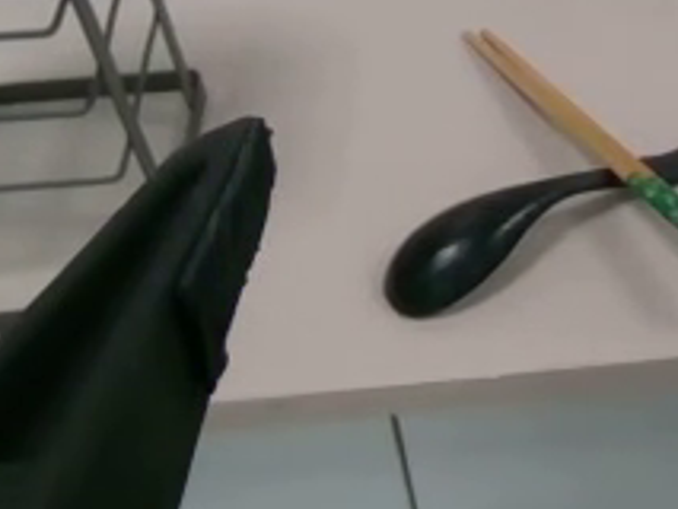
Okay, pixel (303, 335) versus pixel (106, 427): which one's closer to the camera?
pixel (106, 427)
Please tell me the depth of pixel (463, 36) as seen from the camera. [centimeters] A rough figure will do.
54
20cm: is pixel (479, 335) farther than that from the camera? Answer yes or no.
yes
I'd like to know the distance between pixel (303, 335) and pixel (463, 36). [centimeters] A rough figure will do.
21
Say which is more distant from the camera: pixel (676, 90) or pixel (208, 243).
pixel (676, 90)
